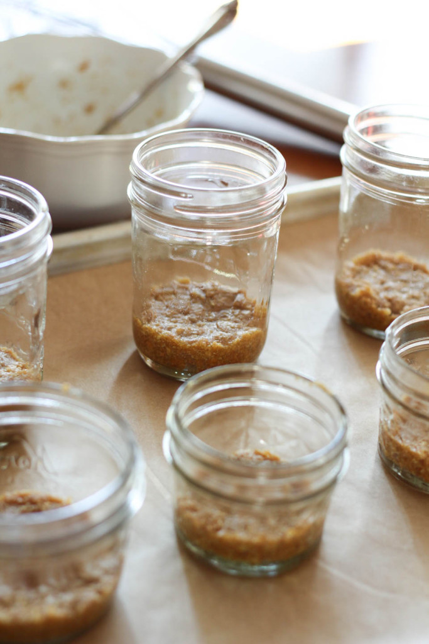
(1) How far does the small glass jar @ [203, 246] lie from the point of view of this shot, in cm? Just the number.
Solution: 53.5
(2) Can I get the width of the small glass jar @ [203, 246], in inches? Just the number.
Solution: 2.5
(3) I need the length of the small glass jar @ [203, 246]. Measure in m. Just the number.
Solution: 0.110
